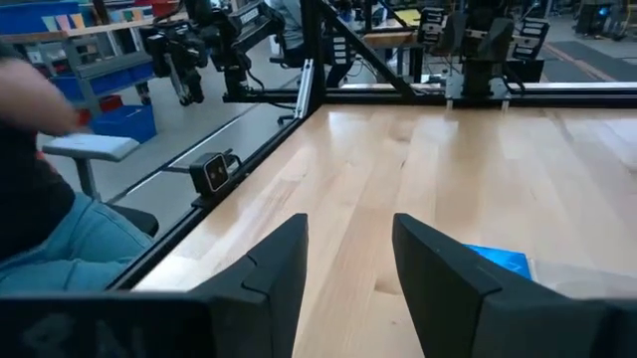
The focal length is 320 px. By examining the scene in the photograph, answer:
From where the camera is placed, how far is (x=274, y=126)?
3.185 meters

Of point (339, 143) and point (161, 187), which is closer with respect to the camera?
point (339, 143)

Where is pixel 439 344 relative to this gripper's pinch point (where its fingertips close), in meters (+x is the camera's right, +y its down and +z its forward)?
(0.019, 0.021, -0.033)

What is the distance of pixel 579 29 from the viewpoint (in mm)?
4881

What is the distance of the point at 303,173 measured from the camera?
1.652 ft

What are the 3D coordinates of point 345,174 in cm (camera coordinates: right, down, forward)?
(4.5, -0.7, 49.1)

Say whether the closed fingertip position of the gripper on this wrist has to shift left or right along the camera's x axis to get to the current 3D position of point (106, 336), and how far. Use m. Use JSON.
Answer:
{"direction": "left", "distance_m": 0.033}

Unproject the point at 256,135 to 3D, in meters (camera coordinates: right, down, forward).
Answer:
(-0.554, -0.405, 3.006)

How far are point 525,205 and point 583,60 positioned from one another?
14.567ft

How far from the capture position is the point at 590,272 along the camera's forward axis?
29.1 centimetres

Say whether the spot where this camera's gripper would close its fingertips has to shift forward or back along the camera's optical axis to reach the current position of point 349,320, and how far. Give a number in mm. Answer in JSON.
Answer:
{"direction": "forward", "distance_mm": 161}

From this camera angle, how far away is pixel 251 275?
0.213 ft

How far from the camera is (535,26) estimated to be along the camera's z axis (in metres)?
0.478

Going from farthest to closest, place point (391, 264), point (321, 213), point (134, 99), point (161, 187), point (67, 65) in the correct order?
point (134, 99) → point (67, 65) → point (161, 187) → point (321, 213) → point (391, 264)

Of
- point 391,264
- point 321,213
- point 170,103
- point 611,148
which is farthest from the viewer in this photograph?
point 170,103

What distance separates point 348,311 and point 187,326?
26.7cm

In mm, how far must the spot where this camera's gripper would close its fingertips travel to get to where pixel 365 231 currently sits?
267

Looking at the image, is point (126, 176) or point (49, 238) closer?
point (49, 238)

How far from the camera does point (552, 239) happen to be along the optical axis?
1.091ft

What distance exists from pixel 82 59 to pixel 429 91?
3346mm

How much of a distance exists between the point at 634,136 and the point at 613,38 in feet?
18.280

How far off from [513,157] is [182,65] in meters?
0.678

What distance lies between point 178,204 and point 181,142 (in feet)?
3.701

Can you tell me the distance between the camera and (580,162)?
1.503 ft

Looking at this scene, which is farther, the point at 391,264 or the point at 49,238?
the point at 49,238

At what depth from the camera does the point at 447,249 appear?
3.13 inches

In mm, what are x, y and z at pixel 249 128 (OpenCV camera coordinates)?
(-658, -499, 3195)
